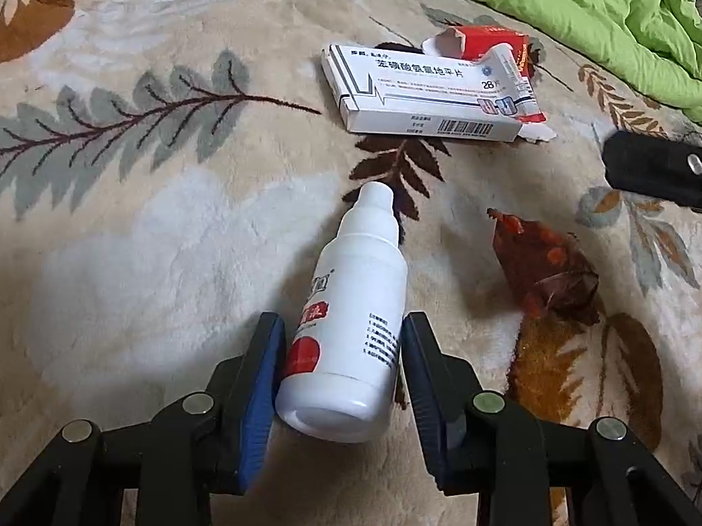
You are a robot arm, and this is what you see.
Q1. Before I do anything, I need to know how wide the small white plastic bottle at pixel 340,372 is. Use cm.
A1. 2.6 cm

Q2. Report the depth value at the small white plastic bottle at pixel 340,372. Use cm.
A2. 9.2 cm

